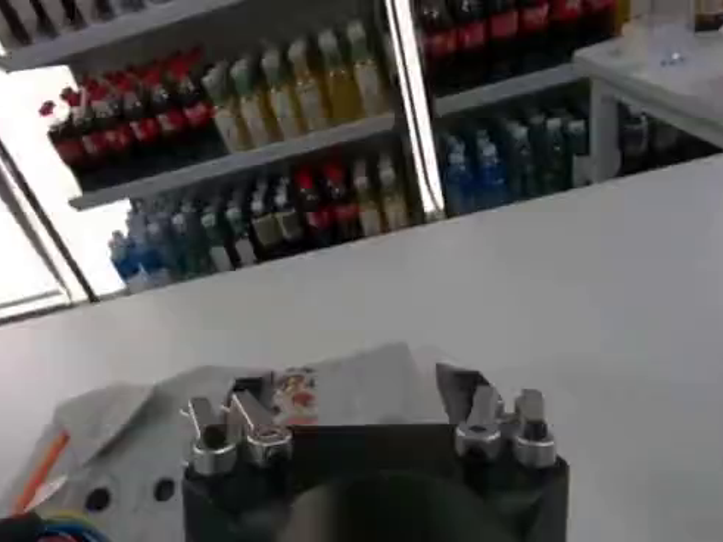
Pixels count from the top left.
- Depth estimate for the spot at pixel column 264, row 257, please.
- Roughly 1.370m.
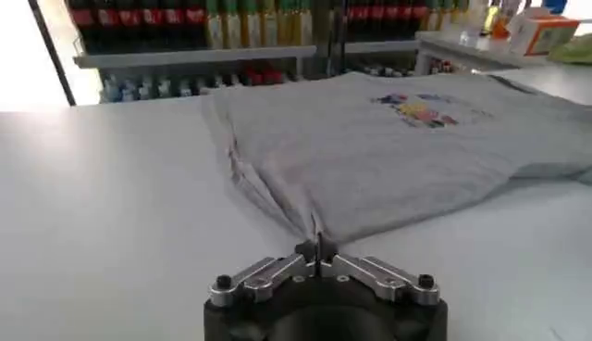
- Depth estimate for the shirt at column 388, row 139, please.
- Roughly 0.388m.
